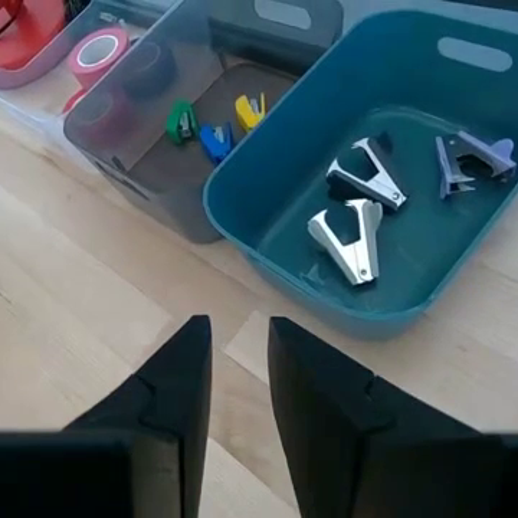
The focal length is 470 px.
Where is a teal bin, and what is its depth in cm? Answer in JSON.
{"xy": [426, 76], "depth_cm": 33.1}
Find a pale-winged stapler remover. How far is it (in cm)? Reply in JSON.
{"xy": [356, 253], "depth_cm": 30.2}
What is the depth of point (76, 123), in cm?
36.3
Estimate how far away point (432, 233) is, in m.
0.310
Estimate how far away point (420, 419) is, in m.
0.062
